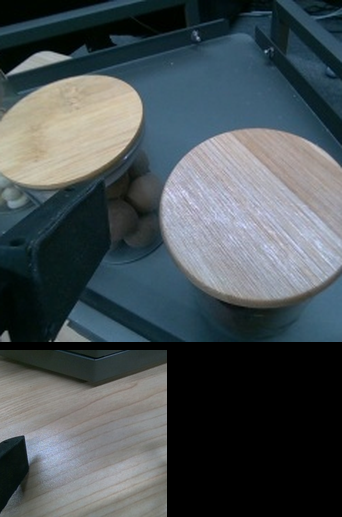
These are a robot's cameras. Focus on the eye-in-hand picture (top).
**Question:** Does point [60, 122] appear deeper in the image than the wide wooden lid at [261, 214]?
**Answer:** yes

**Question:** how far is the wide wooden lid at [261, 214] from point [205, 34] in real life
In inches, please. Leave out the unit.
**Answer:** 10.0

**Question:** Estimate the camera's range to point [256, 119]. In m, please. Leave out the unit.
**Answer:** 0.236

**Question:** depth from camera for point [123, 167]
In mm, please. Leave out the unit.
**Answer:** 131

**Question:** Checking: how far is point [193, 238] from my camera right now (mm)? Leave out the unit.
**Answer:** 97

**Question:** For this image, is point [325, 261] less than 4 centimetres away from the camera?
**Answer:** no

